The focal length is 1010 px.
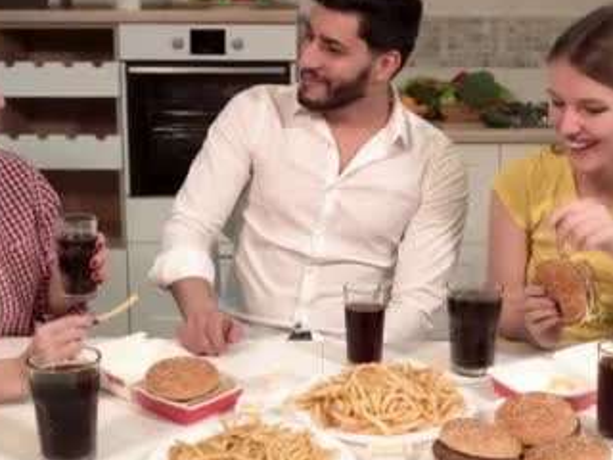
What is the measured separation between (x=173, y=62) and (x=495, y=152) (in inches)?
45.9

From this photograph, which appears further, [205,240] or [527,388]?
[205,240]

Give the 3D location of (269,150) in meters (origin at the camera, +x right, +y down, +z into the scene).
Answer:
(-0.08, -0.17, 2.15)

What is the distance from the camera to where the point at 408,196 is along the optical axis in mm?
2108

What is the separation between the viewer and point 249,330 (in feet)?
6.78

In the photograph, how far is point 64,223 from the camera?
1.61 m

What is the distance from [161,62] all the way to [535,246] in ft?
6.65

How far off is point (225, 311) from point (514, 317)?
0.78m

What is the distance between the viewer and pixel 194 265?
193 centimetres

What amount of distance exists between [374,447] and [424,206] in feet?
3.01

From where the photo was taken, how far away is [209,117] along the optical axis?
360 centimetres

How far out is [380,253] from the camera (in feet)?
7.06

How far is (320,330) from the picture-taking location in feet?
6.86

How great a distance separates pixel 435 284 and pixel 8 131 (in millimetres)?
2230

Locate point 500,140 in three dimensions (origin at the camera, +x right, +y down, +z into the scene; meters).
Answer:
(0.67, -0.31, 3.49)

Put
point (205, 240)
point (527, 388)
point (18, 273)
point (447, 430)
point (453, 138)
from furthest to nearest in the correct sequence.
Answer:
point (453, 138) > point (205, 240) > point (18, 273) > point (527, 388) > point (447, 430)

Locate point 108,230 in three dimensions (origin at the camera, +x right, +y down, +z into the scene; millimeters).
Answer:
(-756, 3, 3859)

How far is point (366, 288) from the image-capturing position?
1.49m

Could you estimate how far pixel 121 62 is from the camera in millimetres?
3519

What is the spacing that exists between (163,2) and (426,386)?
9.67 ft

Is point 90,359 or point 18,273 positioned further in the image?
point 18,273

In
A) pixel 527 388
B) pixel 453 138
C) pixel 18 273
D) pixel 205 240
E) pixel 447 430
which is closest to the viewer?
pixel 447 430

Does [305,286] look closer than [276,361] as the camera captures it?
No
